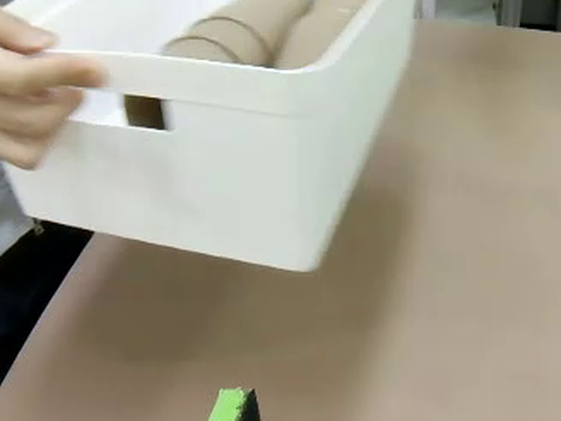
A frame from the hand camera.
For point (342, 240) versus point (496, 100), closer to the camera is point (342, 240).
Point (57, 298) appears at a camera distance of 635 mm.
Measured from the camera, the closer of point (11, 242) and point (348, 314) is point (348, 314).
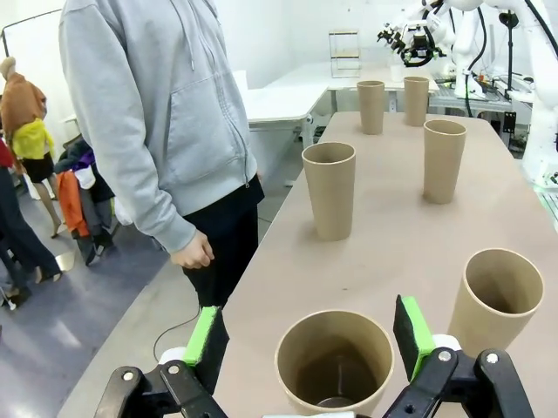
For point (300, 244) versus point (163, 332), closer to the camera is point (300, 244).
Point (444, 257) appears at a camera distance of 479 mm.
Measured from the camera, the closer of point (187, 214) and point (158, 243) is point (187, 214).
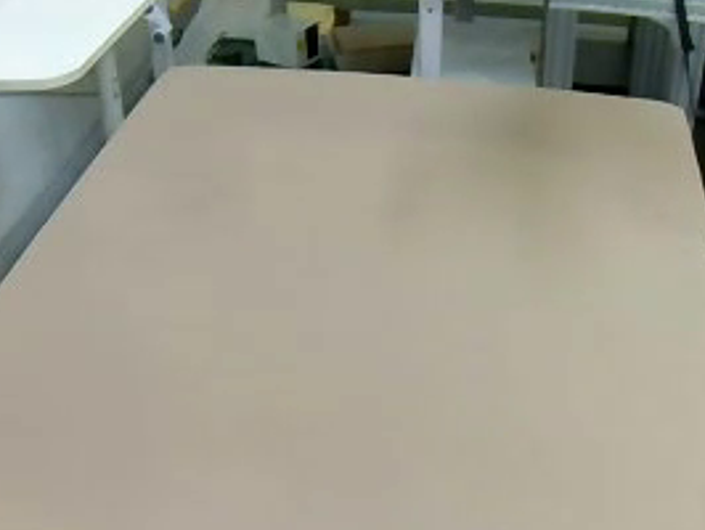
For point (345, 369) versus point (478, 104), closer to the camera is point (345, 369).
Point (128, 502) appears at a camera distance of 588 mm.
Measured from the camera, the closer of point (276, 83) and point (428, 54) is point (276, 83).
